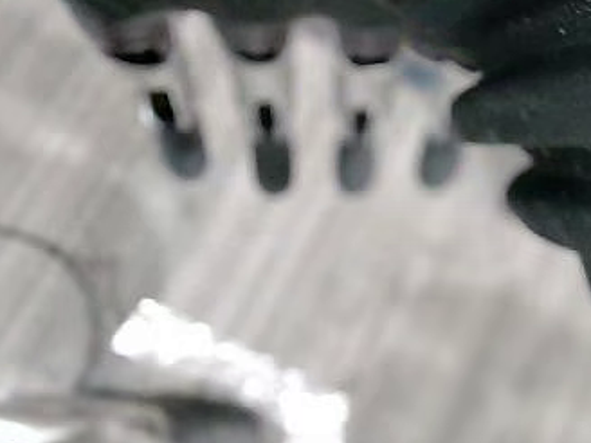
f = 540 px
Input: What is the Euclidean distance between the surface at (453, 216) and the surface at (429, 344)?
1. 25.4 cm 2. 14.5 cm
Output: 2. 14.5 cm
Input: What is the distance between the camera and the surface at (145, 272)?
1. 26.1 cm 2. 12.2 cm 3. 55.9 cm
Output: 3. 55.9 cm
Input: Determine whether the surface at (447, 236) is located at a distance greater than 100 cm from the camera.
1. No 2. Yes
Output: 1. No
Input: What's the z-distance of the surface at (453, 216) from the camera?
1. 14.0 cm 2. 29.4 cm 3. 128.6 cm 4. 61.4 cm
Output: 4. 61.4 cm
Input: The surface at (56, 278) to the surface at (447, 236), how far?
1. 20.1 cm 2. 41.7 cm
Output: 2. 41.7 cm
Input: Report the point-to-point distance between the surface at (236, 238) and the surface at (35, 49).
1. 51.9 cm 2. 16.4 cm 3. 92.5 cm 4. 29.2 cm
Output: 4. 29.2 cm
